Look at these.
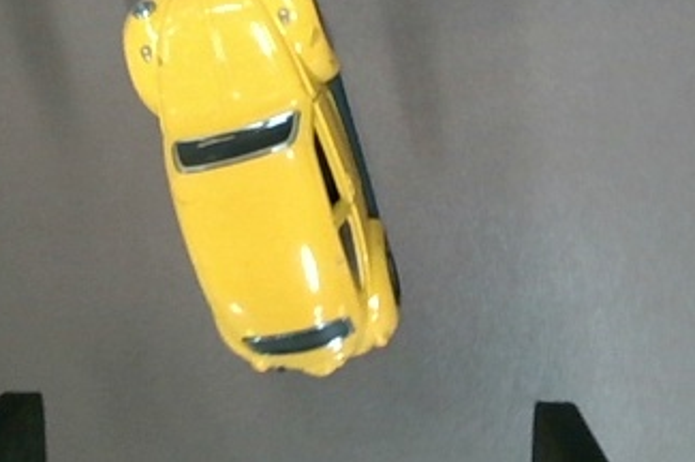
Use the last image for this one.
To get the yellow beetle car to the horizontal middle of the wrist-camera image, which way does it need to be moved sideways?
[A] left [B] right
B
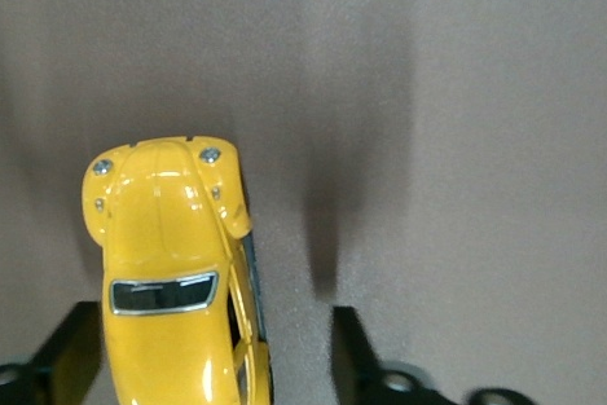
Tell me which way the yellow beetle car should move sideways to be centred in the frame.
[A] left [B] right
B
